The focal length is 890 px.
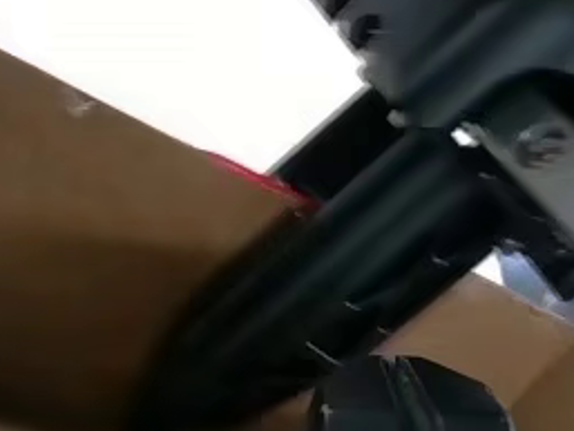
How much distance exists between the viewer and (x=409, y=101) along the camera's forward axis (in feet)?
0.40

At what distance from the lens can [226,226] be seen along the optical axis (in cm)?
13.0

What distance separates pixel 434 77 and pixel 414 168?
0.01 m

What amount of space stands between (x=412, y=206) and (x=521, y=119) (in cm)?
2.0

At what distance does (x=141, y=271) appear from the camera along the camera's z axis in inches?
5.14

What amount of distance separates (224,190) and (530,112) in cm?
4.3

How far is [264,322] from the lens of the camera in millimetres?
132

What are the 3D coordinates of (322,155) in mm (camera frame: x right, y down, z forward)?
(6, -10, 152)

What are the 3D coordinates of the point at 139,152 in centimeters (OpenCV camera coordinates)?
(-1.9, -0.8, 12.1)

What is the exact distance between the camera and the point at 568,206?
112 mm

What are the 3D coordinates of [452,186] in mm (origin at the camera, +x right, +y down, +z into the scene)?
(23, -4, 123)

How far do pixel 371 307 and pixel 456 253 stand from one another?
15 mm

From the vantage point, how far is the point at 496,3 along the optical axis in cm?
11.5

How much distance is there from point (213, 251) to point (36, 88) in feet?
0.11

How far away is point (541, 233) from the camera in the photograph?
0.409 feet

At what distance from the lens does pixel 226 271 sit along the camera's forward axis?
0.14 metres

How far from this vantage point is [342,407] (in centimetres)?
7.4

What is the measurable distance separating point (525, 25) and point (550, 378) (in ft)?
0.36
